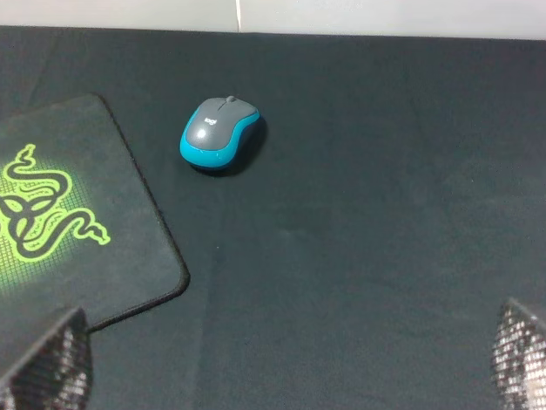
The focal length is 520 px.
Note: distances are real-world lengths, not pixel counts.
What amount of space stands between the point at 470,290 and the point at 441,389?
8.8 cm

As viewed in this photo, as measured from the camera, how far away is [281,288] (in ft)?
1.378

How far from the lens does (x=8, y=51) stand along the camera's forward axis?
64.5 cm

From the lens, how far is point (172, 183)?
0.498 metres

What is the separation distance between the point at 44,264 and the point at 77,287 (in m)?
0.039

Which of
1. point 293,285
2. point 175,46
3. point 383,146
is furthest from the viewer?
point 175,46

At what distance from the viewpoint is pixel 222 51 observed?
0.639 m

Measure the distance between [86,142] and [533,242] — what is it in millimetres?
427

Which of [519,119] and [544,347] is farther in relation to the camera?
[519,119]

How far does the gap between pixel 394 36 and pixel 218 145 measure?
30.2 centimetres

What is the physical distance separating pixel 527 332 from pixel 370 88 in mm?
502

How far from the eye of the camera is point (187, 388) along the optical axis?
36.9cm

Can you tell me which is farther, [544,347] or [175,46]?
[175,46]

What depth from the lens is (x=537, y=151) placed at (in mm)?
516

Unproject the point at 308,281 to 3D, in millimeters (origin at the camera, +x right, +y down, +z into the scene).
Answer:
(29, 62, 424)

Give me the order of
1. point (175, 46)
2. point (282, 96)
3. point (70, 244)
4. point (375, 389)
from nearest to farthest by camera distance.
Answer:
point (375, 389)
point (70, 244)
point (282, 96)
point (175, 46)

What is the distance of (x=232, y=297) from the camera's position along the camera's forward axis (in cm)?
41.6

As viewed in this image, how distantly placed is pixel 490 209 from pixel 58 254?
0.376 metres

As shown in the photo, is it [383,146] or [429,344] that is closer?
[429,344]

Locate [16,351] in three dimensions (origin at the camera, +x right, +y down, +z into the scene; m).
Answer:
(-0.052, 0.030, 0.107)

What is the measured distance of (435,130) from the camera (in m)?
0.539

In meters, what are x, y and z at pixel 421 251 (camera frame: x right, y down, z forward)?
(0.124, 0.039, 0.440)

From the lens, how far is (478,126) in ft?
1.777
